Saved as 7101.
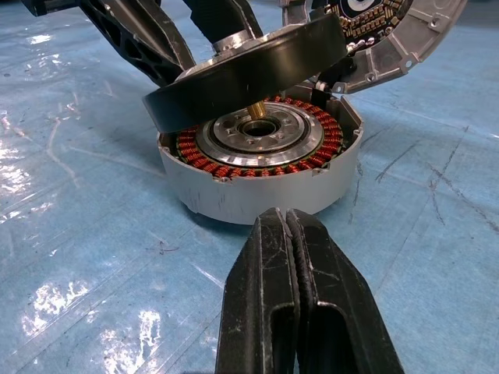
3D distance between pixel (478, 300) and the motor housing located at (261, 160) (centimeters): 9.2
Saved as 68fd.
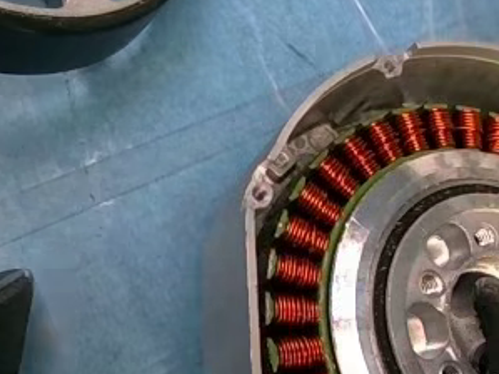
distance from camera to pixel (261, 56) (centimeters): 14.3
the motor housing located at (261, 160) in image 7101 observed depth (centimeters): 12.7
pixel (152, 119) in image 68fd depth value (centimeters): 12.6
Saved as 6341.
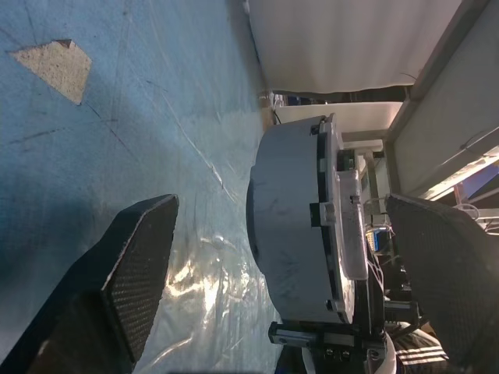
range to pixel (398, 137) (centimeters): 86.2
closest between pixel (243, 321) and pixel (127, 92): pixel (127, 92)
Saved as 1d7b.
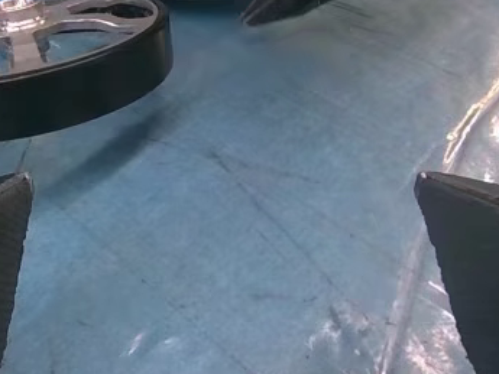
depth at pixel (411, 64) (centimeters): 20.3
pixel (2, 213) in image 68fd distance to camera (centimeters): 10.8
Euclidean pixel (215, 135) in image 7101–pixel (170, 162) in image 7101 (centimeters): 2.8
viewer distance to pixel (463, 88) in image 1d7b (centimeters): 19.7
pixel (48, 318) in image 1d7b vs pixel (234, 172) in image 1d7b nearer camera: pixel (48, 318) in image 1d7b
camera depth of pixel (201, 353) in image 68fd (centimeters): 11.3
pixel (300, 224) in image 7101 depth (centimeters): 8.4
